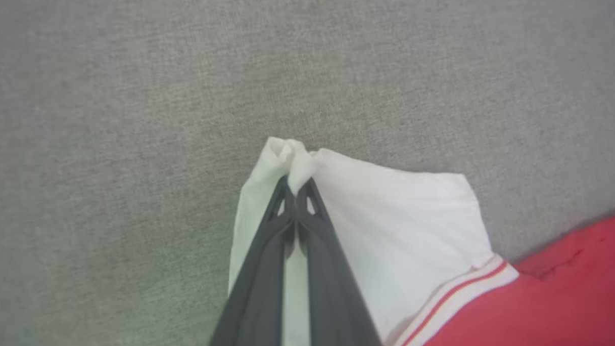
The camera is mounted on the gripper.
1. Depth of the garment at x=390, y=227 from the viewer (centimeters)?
13.7 cm
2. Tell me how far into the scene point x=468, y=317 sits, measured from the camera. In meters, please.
0.144 m
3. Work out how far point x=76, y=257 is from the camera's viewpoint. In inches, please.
5.0 in
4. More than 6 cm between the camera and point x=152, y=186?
yes
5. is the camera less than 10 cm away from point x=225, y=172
no
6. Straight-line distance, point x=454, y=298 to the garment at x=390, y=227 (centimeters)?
5.6 cm
